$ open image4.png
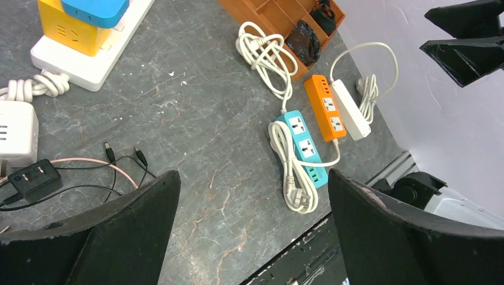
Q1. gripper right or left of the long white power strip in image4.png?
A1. right

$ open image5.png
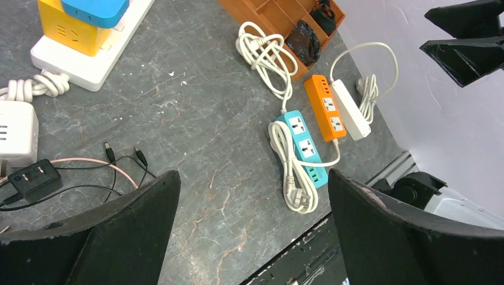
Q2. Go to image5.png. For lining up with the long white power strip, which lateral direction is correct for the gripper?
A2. left

